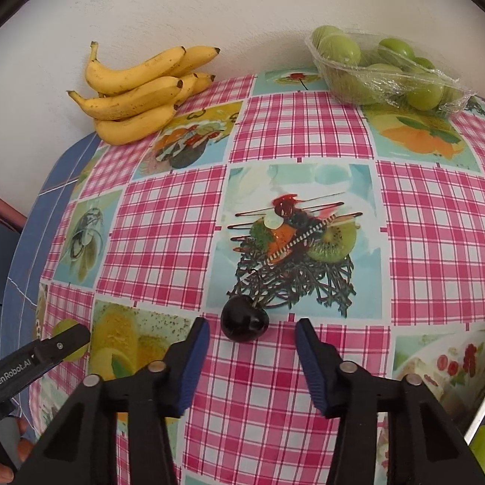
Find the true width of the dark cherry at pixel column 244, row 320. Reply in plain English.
roughly 2.6 cm

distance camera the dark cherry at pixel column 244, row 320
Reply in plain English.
That's 12.2 cm.

